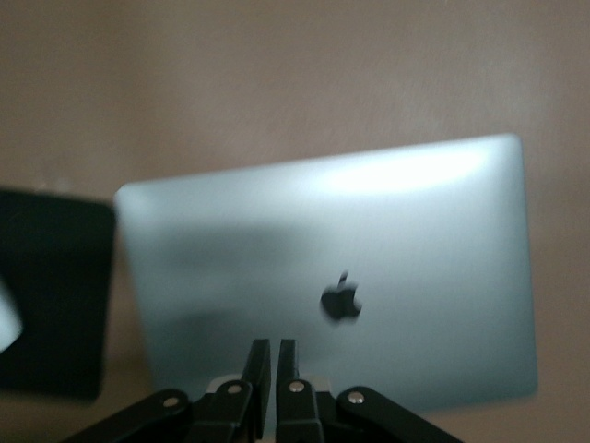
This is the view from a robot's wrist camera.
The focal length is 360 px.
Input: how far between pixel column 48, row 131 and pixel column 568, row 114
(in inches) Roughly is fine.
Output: Roughly 15 inches
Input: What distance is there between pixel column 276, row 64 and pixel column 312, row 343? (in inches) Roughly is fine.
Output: Roughly 8 inches
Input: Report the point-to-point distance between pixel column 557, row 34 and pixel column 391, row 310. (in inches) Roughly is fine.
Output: Roughly 9 inches
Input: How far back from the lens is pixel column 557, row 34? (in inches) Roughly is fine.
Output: Roughly 10 inches
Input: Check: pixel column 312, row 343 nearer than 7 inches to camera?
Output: No
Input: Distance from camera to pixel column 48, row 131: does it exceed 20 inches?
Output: No
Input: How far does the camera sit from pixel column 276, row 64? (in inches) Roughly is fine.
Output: Roughly 10 inches
